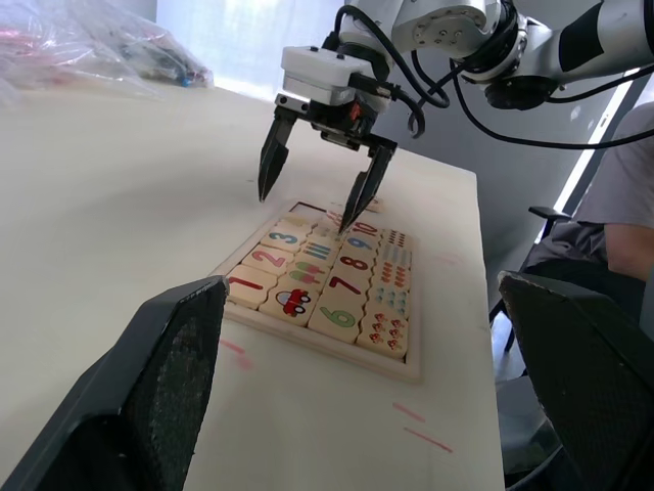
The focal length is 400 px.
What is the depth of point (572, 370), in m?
0.073
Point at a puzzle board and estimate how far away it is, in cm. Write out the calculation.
Pixel: (337, 296)
Endpoints: (242, 245), (418, 308)
Span in pixels = √((418 - 242)² + (308 - 245)²) = 187 px
Physical span ≈ 12.9 cm
Distance = focal length × physical span / span in pixels = 400 × 12.9 / 187 = 27.6 cm
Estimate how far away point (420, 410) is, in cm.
19.4
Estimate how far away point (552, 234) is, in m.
1.065
